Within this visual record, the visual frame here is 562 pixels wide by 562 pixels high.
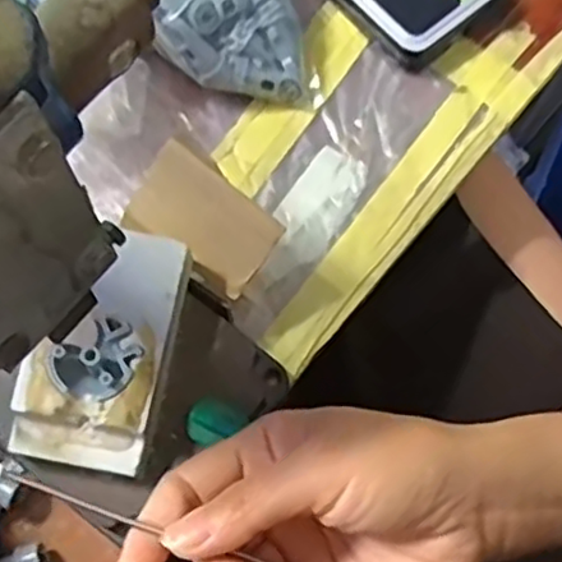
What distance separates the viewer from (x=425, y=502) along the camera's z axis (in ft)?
0.810

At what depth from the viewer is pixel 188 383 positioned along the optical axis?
0.363 m

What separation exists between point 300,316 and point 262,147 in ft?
0.334

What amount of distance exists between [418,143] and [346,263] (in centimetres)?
8.4

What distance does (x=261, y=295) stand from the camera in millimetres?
411

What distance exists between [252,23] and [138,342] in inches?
7.71

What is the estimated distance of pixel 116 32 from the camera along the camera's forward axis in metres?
0.231

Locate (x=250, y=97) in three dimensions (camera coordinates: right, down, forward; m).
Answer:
(-0.017, -0.102, 0.450)

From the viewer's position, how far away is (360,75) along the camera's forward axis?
0.463 m

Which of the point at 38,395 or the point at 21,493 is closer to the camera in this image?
the point at 38,395

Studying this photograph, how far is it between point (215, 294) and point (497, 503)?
17.6 centimetres

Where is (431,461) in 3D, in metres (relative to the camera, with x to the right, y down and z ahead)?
(0.050, 0.060, 0.252)

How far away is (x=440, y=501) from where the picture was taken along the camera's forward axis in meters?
0.248

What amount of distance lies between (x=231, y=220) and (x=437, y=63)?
17.7 cm

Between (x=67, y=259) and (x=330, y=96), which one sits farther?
(x=330, y=96)

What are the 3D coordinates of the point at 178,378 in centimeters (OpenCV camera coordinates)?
(-4.9, 4.7, 36.4)

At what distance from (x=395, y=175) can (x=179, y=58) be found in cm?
13.2

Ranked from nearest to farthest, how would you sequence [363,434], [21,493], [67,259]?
1. [67,259]
2. [363,434]
3. [21,493]

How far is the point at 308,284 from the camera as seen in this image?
40.9 cm

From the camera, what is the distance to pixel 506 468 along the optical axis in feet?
0.849

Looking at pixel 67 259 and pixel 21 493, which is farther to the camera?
pixel 21 493

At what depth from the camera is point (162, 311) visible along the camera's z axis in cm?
34.8

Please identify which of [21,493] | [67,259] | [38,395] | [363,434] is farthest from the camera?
[21,493]
